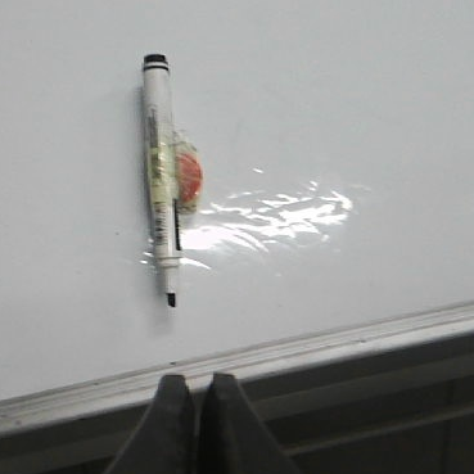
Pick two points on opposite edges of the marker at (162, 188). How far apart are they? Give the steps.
Actual size ≈ 13.6 cm
Edges: (152, 54), (172, 306)
Apparent size = √((172 − 152)² + (306 − 54)²) = 253 px
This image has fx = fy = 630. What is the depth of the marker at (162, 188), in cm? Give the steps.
Distance from the camera = focal length × actual size ÷ apparent size = 630 × 13.6 ÷ 253 = 33.9 cm
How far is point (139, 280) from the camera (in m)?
0.359
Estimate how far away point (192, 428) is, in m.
0.094
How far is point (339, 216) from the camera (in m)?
0.374
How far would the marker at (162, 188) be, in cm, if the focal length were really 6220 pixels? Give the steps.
Distance from the camera = focal length × actual size ÷ apparent size = 6220 × 13.6 ÷ 253 = 334.4 cm
